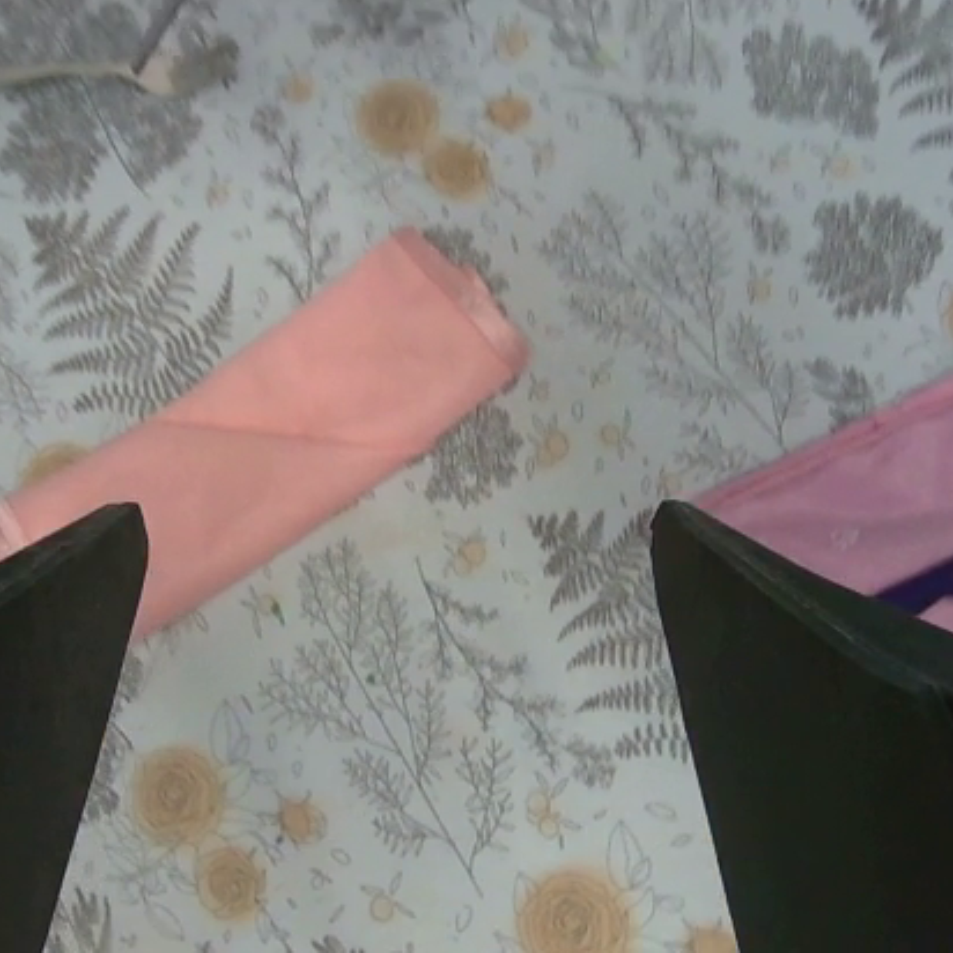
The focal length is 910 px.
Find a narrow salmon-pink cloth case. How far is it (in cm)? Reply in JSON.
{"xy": [348, 387], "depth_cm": 39.7}
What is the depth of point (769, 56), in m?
0.435
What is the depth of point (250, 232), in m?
0.439
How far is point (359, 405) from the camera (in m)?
0.395
